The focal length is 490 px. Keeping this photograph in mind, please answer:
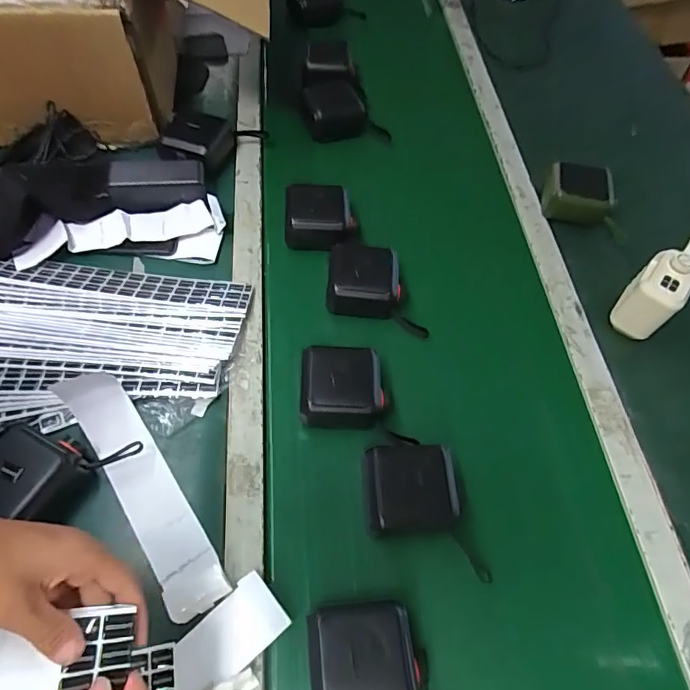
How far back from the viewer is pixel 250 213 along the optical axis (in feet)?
2.418

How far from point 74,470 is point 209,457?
5.20 inches

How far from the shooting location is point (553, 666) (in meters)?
0.530

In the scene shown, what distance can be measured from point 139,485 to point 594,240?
0.699 meters

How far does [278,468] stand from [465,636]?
28.4 cm

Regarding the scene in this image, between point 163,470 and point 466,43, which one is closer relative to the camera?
point 163,470

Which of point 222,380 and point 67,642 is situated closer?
point 67,642

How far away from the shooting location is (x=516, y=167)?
82.2 cm

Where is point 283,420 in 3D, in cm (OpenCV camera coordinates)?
(-7.9, 9.6, 61.7)

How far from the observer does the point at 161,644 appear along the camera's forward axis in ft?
1.442

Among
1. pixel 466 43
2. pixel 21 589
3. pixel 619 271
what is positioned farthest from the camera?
pixel 466 43

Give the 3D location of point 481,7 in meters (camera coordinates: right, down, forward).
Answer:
(0.291, -0.721, 1.068)

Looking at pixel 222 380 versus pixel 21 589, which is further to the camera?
pixel 222 380

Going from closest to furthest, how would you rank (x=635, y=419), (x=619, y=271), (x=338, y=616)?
(x=338, y=616) → (x=635, y=419) → (x=619, y=271)

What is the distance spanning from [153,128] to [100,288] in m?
0.271

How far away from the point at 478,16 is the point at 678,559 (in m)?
1.102

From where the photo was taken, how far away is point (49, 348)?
0.571m

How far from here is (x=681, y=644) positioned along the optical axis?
47.7 cm

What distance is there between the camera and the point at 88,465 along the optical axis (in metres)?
0.491

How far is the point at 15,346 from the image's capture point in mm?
572

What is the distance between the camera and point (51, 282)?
2.006ft

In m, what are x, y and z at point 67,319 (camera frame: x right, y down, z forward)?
(-0.337, -0.031, 0.587)

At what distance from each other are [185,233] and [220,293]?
0.128m
